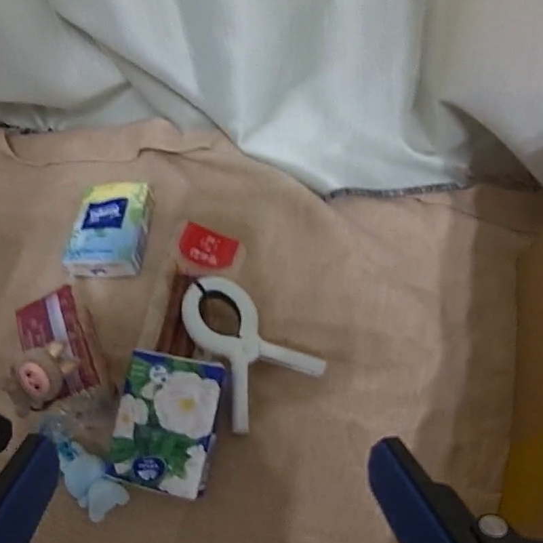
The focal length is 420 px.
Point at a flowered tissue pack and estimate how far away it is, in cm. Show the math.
Location: (165, 428)
Edges: (152, 488), (180, 358)
Size in the image = sqrt((180 - 152)**2 + (488 - 358)**2) = 133 px
Actual size ~ 7.0 cm
Distance from the camera = focal length * actual size / size in the image = 420 * 7.0 / 133 = 22.1 cm
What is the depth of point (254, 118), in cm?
29.3
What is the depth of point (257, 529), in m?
0.203
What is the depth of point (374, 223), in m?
0.273
